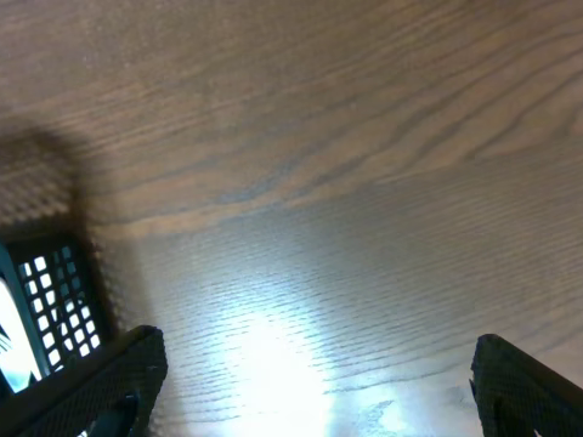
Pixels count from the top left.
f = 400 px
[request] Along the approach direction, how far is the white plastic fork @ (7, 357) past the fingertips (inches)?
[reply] 6.8
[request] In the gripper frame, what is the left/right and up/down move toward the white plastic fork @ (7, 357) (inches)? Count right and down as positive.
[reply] -10.2, 6.7
